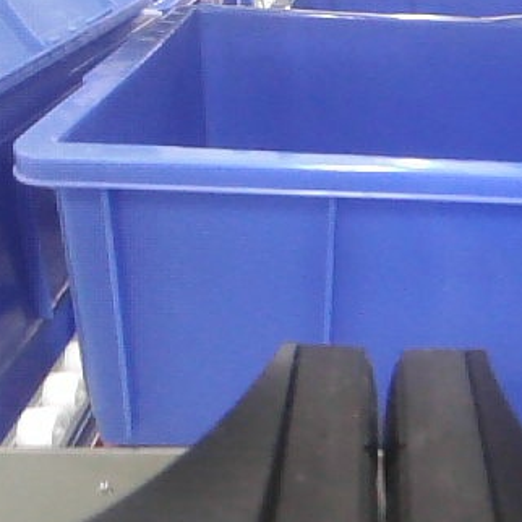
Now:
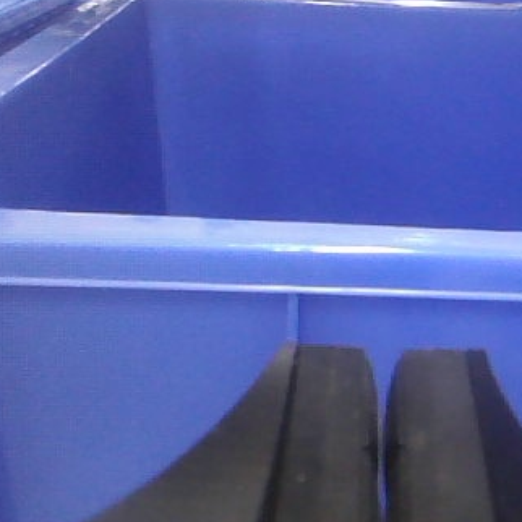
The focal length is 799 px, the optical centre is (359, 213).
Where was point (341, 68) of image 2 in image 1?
[352, 68]
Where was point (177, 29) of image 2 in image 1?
[223, 37]
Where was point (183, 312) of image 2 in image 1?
[263, 212]
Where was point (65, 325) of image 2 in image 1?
[188, 221]
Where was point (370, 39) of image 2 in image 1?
[376, 45]
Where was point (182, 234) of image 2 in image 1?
[265, 159]
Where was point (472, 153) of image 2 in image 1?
[458, 136]
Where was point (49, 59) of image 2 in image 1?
[144, 57]
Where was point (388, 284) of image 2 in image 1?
[393, 191]
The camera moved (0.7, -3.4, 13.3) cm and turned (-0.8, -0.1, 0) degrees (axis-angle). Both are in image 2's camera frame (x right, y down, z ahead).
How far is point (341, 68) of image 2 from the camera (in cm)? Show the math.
In image 1: (352, 68)
Lens distortion: small
Without the rotation = (352, 68) rotated by (0.8, 0.1, 0) degrees = (353, 56)
Disparity in x = 353 - 341 = 12 px
Pixels from centre = 353 - 359 = -6 px
Depth = (focal length * move right - pixels from centre * move ahead) / disparity = (799 * 0.7 - (-6) * 13.3) / 12 = (559.3 - (-79.8)) / 12 = 639.1 / 12 = 53.3 cm
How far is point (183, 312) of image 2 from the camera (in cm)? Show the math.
In image 1: (263, 212)
Lens distortion: small
Without the rotation = (263, 212) rotated by (0.8, 0.1, 0) degrees = (264, 201)
Disparity in y = 201 - 312 = -111 px
Pixels from centre = 201 - 213 = -12 px
Depth = (focal length * move down - pixels from centre * move ahead) / disparity = (799 * (-3.4) - (-12) * 13.3) / (-111) = (-2716.6 - (-159.6)) / (-111) = -2557 / (-111) = 23.0 cm
